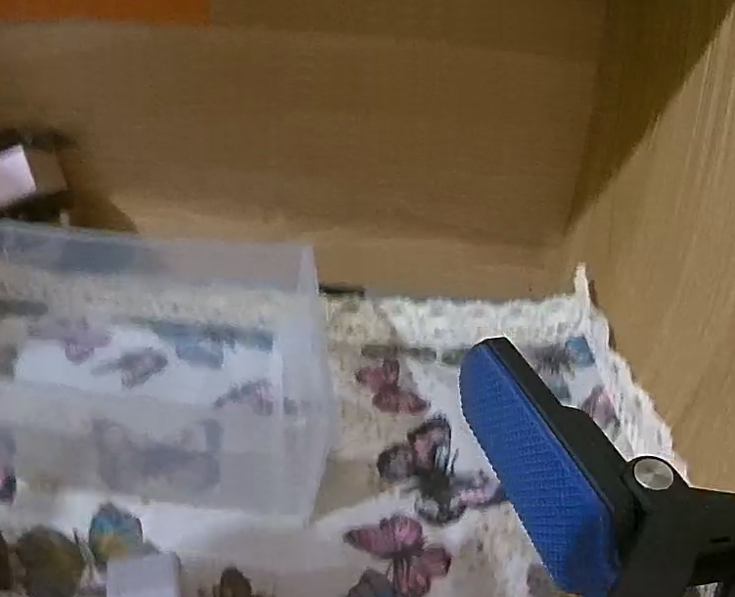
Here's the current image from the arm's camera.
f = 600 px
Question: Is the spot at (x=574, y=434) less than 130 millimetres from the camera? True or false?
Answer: True

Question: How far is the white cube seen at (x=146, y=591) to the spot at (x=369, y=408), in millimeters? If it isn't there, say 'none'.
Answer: 199 millimetres

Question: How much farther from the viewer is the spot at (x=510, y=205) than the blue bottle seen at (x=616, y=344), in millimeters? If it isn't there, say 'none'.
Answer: none

